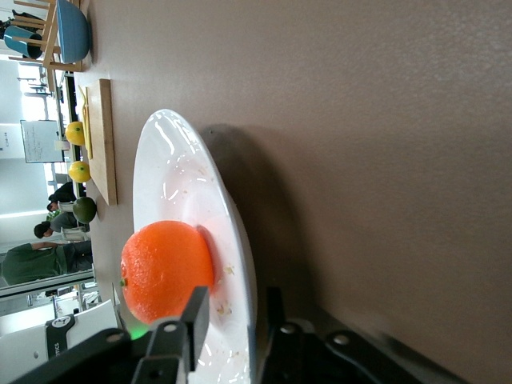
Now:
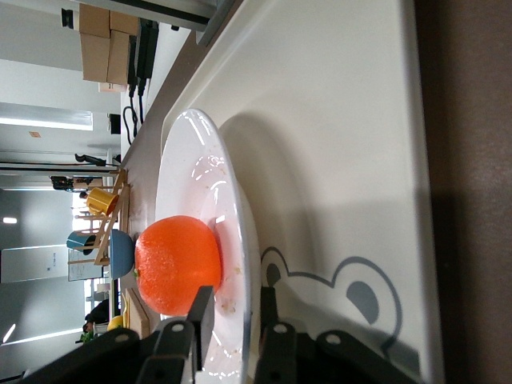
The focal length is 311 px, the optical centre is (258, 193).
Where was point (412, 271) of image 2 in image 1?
out of view
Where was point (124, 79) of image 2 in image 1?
out of view
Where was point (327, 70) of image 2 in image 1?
out of view
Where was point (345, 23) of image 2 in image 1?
out of view
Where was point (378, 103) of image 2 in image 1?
out of view
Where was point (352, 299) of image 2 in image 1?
out of view
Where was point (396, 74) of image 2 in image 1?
out of view
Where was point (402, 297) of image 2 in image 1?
out of view
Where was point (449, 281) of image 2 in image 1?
out of view
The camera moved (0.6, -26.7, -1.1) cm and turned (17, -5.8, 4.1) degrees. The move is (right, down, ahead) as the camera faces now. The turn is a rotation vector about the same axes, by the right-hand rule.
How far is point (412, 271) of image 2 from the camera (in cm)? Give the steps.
Match in image 1: out of view, so can't triangulate
Depth by eye ≈ 10.5 cm
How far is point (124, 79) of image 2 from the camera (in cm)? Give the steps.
Match in image 1: out of view, so can't triangulate
Depth by eye ≈ 100.2 cm
